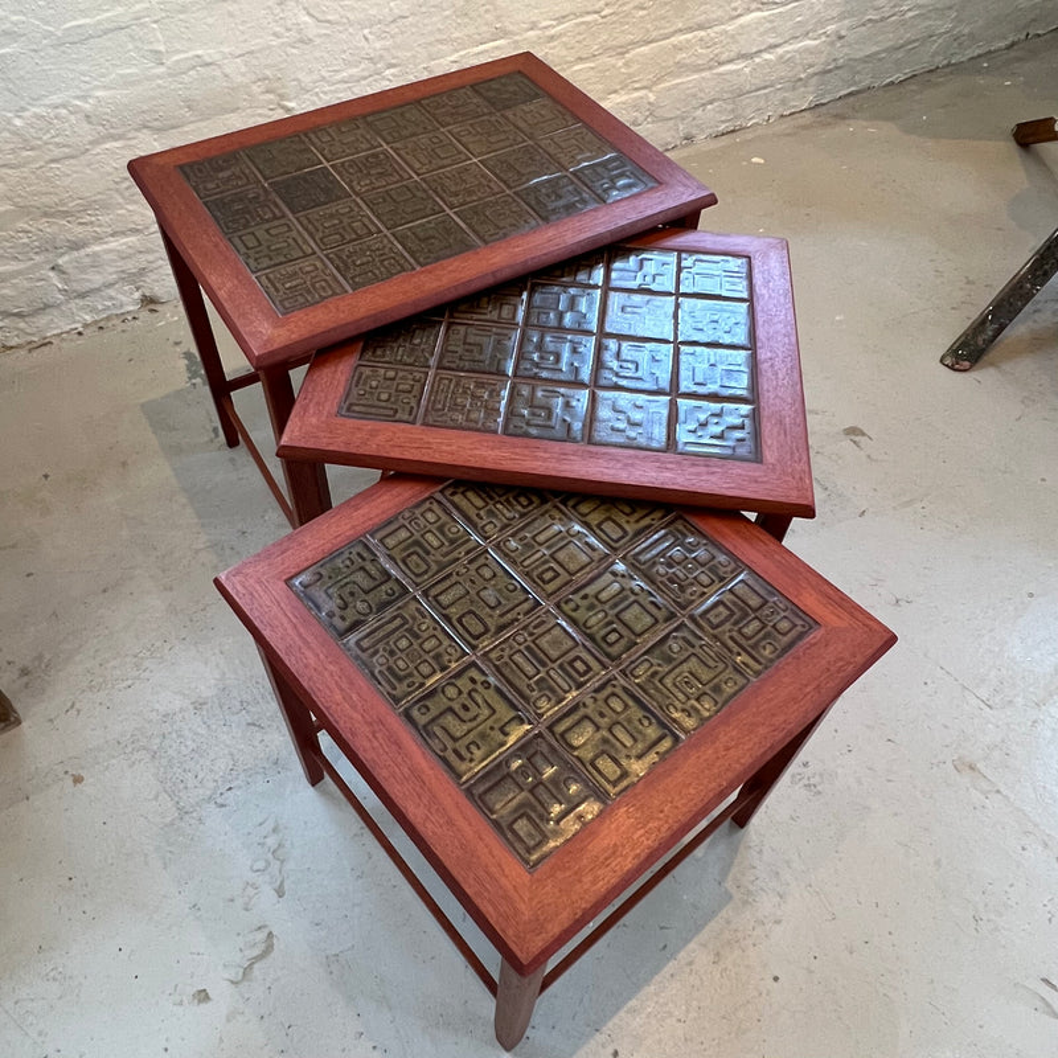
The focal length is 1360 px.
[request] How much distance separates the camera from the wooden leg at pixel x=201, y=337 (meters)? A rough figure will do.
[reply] Looks like 1.58 m.
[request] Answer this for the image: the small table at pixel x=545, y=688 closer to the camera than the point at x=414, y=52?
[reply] yep
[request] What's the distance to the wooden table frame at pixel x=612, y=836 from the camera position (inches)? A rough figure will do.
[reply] Roughly 39 in from the viewpoint.
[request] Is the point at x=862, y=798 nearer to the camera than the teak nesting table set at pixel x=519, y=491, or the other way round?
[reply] The teak nesting table set at pixel x=519, y=491, by the look of it.
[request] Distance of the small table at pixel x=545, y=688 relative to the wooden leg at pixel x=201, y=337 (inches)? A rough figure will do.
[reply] Close to 29 in.
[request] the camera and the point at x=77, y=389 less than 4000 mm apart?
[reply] yep
